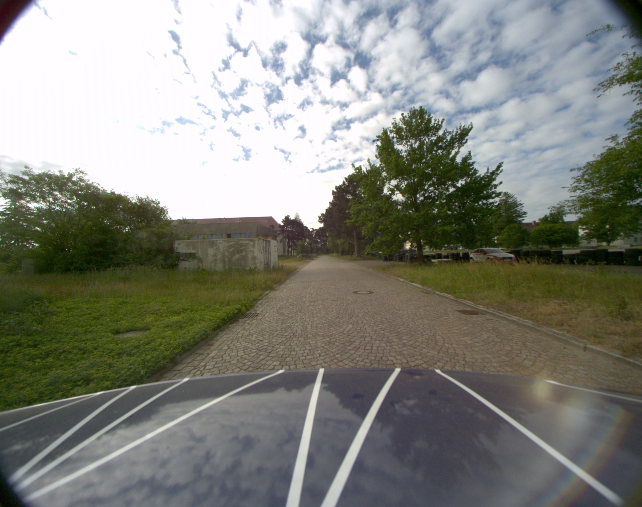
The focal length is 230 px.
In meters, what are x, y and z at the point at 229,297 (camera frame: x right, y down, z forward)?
(-3.01, 1.36, 7.32)

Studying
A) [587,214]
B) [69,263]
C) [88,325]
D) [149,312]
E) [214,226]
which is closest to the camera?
[88,325]

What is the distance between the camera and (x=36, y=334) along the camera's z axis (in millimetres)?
3923

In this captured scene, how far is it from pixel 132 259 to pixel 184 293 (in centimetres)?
840

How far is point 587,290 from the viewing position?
6.31 meters

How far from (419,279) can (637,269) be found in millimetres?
14477

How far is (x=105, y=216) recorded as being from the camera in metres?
14.8

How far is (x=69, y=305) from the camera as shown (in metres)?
6.62

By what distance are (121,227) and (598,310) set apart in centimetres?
2228

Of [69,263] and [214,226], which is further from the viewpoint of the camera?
[214,226]

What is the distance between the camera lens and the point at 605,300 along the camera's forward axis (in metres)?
5.45

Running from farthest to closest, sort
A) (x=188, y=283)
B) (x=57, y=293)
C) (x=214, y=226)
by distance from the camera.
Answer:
(x=214, y=226), (x=188, y=283), (x=57, y=293)

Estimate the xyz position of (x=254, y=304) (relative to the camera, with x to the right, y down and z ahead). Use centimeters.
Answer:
(-221, 160, 738)

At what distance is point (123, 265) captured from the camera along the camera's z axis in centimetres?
1374

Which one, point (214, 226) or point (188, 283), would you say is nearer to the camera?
point (188, 283)

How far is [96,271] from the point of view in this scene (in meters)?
14.1

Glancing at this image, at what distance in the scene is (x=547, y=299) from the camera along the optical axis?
18.7 ft

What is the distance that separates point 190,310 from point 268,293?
10.9 ft

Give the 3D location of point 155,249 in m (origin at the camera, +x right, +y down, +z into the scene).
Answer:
(-10.75, -0.45, 14.52)

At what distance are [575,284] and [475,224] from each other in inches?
358

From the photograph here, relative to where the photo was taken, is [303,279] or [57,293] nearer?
[57,293]

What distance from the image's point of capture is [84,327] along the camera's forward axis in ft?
15.9

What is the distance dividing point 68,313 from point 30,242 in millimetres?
14572
